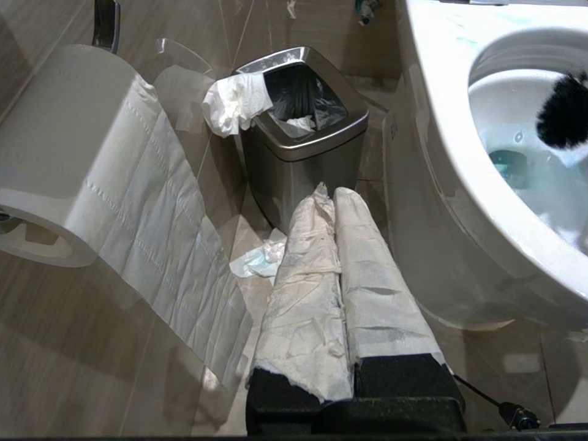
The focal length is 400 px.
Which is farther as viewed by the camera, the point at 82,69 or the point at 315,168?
the point at 315,168

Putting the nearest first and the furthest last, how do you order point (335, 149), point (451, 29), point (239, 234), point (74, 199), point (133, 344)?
point (74, 199) < point (133, 344) < point (451, 29) < point (335, 149) < point (239, 234)

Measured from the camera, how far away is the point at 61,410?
337 millimetres

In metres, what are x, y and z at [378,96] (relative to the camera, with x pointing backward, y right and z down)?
(-1.221, 0.259, -0.379)

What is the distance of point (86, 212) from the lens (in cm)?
18.8

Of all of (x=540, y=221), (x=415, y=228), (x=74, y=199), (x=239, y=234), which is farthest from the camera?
(x=239, y=234)

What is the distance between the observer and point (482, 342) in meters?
0.798

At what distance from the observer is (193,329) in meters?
0.355

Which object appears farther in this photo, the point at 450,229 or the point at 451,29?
the point at 451,29

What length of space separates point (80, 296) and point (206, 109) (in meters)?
0.363

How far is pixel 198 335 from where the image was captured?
373mm

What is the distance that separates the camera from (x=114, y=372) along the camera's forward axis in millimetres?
414

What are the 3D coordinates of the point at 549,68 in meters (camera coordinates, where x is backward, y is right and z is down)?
(-0.592, 0.381, -0.226)

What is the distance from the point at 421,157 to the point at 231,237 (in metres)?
0.480

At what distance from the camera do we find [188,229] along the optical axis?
1.009 ft

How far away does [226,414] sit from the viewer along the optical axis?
2.219ft

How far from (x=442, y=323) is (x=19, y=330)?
75.0 centimetres

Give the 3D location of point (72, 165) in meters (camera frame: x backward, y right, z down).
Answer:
(-0.187, -0.105, -0.026)

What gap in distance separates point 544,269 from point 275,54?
0.567 meters

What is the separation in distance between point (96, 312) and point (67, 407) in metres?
0.083

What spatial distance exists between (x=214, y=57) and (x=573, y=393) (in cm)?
88.5

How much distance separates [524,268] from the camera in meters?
0.373
